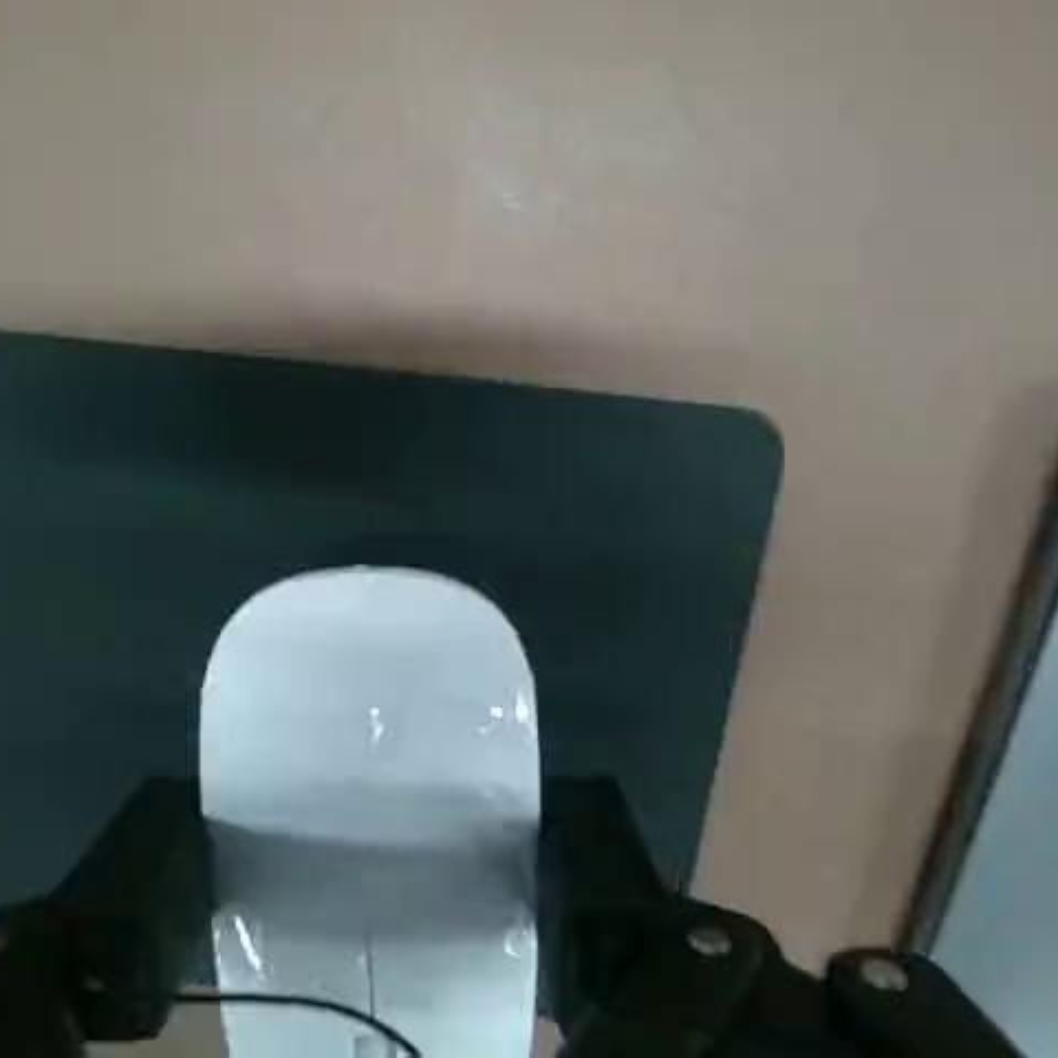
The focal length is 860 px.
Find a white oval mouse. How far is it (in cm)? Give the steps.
Pixel: (371, 743)
Edges: (206, 812), (538, 812)
Apparent size = 538 - 206 = 332 px
Actual size ≈ 5.2 cm
Depth = focal length · actual size / apparent size = 860 · 5.2 / 332 = 13.5 cm
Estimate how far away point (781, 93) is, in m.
0.166
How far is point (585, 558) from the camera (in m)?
0.190
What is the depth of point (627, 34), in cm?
16.3
